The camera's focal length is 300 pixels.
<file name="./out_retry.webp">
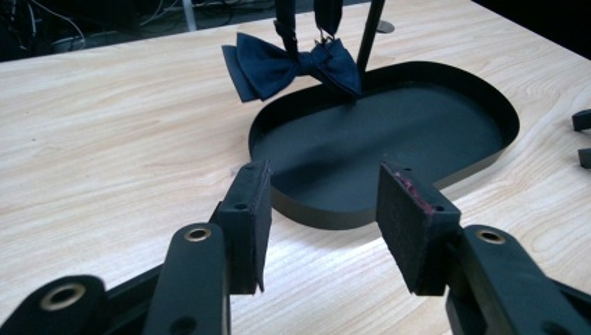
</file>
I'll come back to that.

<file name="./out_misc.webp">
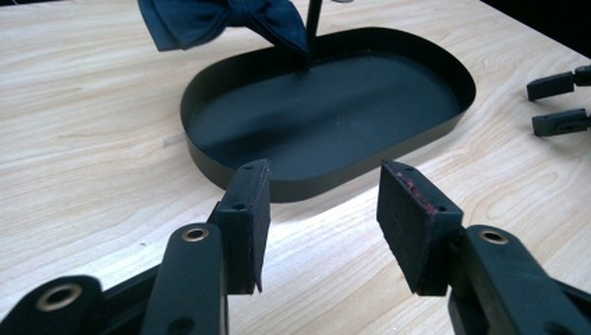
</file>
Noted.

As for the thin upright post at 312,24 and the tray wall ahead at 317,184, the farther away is the thin upright post.
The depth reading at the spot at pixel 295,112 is 288 mm.
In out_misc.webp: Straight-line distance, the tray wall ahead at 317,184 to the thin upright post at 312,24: 163 mm.
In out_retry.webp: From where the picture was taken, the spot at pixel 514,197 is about 287 mm away.
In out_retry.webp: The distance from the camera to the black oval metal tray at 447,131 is 337 mm.
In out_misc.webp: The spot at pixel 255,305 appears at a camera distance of 182 mm.
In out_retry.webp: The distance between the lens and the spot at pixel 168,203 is 257 mm.
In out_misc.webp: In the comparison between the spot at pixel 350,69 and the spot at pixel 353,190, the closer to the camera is the spot at pixel 353,190.
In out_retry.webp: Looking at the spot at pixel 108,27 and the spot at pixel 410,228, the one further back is the spot at pixel 108,27.
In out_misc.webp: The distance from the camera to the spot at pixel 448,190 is 254 mm.
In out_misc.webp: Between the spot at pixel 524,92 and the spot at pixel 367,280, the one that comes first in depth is the spot at pixel 367,280.
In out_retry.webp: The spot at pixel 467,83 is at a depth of 368 mm.
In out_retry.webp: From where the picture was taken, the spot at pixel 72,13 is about 1475 mm away.
